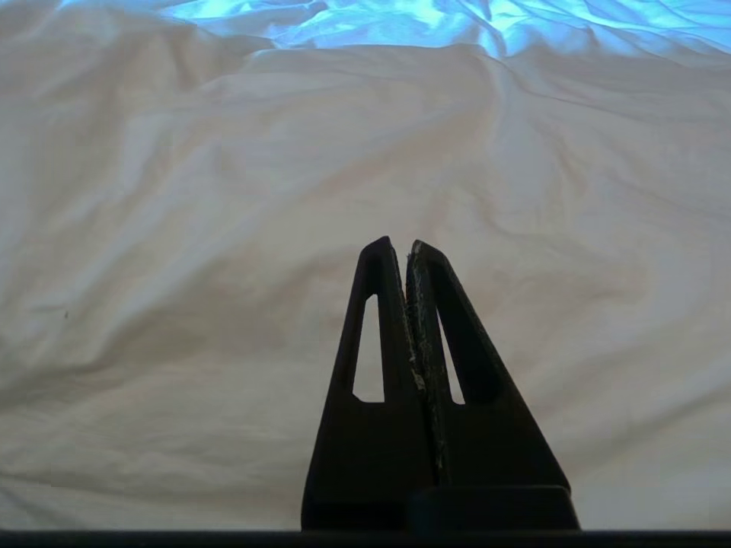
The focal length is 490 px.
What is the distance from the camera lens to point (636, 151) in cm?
34.7

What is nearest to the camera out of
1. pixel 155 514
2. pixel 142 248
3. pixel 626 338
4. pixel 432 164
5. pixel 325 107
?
pixel 155 514

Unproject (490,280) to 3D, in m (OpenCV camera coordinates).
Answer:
(0.073, 0.004, 0.285)

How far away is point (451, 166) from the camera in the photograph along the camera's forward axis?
0.336 m

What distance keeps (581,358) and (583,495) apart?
6.9 centimetres

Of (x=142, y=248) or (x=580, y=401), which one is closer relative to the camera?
(x=580, y=401)

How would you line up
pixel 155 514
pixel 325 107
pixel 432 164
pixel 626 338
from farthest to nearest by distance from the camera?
pixel 325 107 > pixel 432 164 > pixel 626 338 > pixel 155 514

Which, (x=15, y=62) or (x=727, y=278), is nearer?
(x=727, y=278)

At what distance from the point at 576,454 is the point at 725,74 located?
1.237 feet

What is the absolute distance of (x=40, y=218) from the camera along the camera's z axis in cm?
31.1

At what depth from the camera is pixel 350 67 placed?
1.447ft

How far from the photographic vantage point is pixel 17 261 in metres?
0.296

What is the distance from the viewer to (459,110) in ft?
1.267

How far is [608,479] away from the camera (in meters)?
0.236

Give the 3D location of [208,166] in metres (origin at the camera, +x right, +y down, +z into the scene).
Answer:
(-0.107, -0.073, 0.338)

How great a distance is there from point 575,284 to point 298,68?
0.309m

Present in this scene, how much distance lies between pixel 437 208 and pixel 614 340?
0.418ft

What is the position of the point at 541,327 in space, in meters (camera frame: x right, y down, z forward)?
(0.097, 0.030, 0.272)

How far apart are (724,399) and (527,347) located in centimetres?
10.4

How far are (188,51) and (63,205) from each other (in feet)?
0.720

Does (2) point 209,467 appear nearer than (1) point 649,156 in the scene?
Yes

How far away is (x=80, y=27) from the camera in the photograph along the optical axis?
1.512 ft

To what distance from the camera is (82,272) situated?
0.965ft
